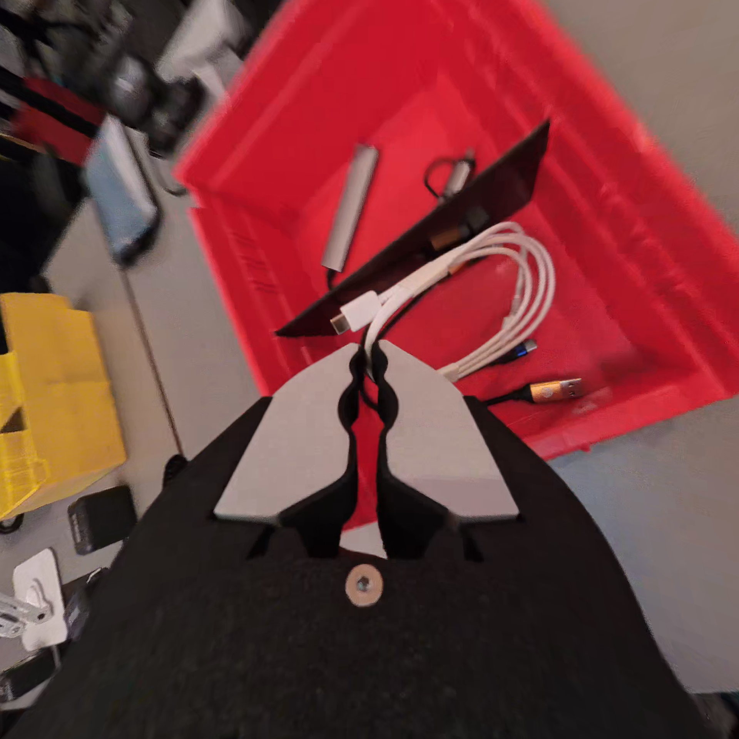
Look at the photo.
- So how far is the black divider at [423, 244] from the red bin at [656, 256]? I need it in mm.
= 118
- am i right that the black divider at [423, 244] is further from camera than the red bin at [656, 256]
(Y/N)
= Y.
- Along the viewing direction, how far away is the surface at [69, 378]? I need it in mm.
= 457
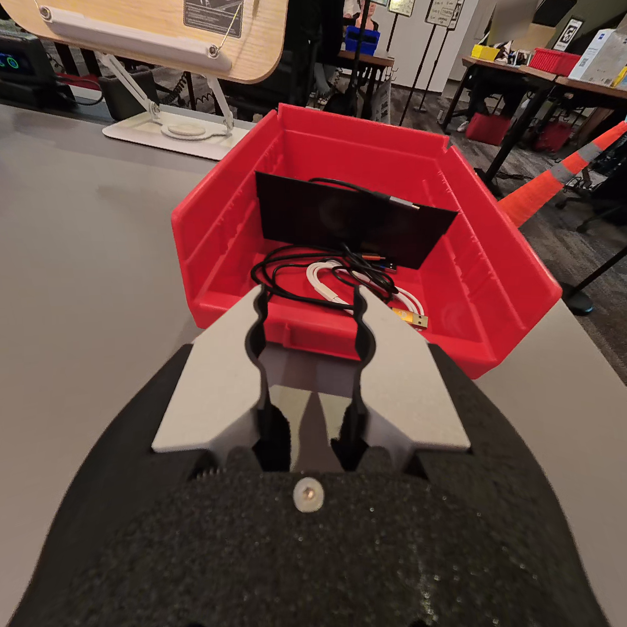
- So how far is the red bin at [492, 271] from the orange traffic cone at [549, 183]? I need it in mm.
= 1833
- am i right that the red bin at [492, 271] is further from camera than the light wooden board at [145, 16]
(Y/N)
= N.
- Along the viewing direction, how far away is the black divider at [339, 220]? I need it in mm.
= 269
